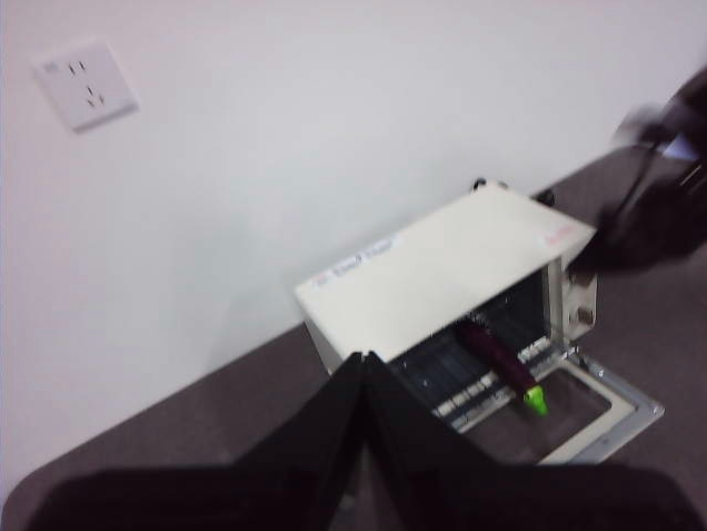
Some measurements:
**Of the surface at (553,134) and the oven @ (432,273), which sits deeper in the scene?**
The surface at (553,134) is more distant.

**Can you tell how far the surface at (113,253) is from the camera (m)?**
The camera is 0.755 meters from the surface at (113,253).

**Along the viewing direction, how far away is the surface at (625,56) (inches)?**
Maybe 41.0 inches.

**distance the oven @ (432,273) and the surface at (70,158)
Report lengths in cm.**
Roughly 49.7 centimeters.

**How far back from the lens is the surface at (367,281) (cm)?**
68.1 centimeters or so.

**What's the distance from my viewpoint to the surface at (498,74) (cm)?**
Close to 92.0 centimeters.

